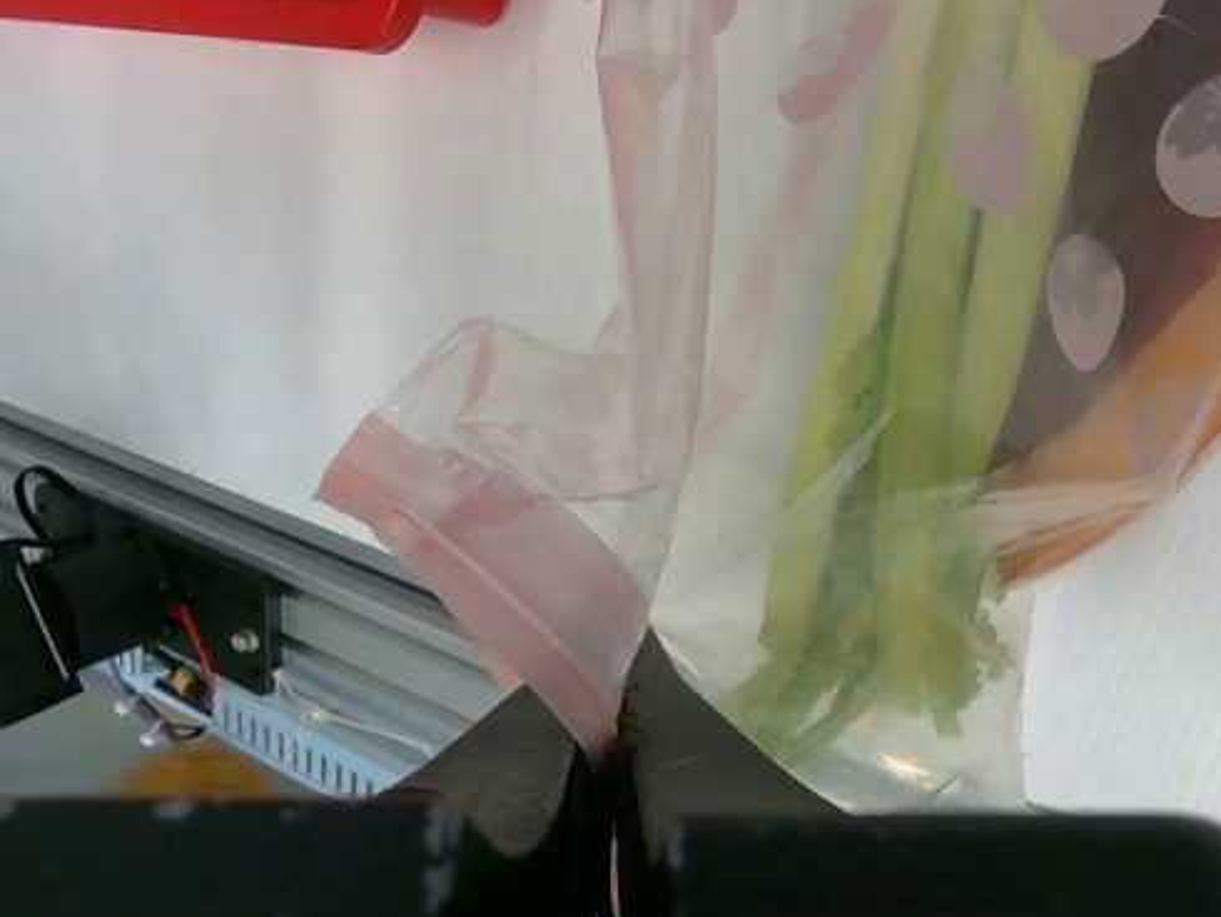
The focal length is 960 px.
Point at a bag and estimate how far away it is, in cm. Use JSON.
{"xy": [983, 228], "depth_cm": 28.6}
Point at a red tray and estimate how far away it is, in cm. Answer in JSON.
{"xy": [362, 3], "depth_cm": 28.2}
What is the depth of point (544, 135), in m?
0.34
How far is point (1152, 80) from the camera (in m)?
0.26
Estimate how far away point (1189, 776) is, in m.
0.30
